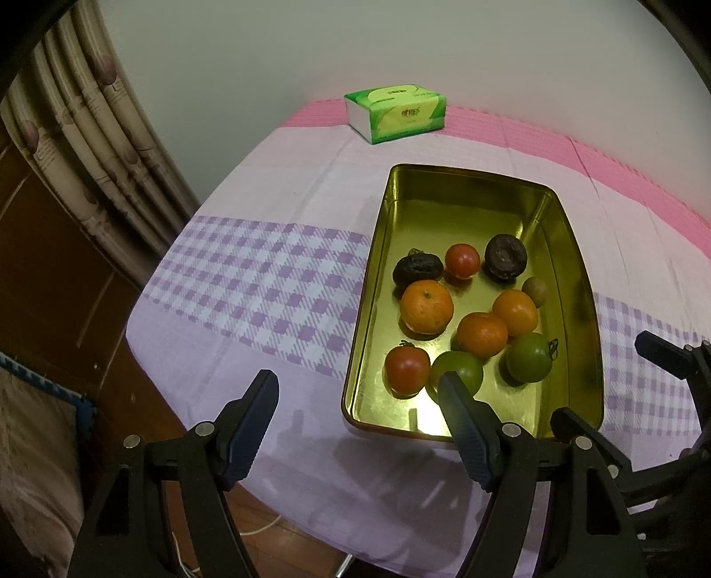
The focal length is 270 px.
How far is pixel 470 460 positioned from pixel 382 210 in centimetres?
19.1

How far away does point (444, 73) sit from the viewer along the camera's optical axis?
362 millimetres

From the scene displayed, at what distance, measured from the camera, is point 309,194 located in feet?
1.013

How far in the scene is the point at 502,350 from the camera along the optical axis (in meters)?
0.192

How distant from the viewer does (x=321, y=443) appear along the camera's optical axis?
17.4 cm

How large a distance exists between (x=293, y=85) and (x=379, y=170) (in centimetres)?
40.1

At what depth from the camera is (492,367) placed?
18.7cm

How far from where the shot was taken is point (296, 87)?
0.473 metres

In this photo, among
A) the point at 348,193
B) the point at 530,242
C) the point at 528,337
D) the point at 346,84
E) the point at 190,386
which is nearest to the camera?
the point at 528,337

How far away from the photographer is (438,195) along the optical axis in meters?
0.266

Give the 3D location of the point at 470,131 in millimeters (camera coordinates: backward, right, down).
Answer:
(-360, 187, -278)

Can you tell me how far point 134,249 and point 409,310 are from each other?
3.477ft

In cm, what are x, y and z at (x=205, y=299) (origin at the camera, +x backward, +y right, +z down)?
(-25.3, -15.7, -0.1)

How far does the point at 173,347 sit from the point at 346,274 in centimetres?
19.0

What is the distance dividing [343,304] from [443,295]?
0.273 ft

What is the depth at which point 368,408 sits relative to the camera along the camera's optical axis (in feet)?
0.603

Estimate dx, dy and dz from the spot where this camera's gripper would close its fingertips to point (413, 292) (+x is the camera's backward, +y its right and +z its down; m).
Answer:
(-0.062, 0.041, -0.040)

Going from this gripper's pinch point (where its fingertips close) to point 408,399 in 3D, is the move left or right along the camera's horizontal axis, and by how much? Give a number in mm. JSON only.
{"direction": "right", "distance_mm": 37}

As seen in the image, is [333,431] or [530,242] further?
[530,242]

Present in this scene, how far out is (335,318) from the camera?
22.3 centimetres

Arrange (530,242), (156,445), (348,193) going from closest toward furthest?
(156,445), (530,242), (348,193)

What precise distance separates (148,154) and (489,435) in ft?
3.737

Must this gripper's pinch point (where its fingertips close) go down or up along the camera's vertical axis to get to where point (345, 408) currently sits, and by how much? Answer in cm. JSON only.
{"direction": "down", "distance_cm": 2.5}

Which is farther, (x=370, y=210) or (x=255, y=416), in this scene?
(x=370, y=210)

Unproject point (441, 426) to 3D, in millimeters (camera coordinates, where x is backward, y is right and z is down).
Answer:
(-171, 59, 88)

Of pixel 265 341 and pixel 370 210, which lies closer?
pixel 265 341

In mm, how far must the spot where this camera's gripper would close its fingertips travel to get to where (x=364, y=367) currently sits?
69
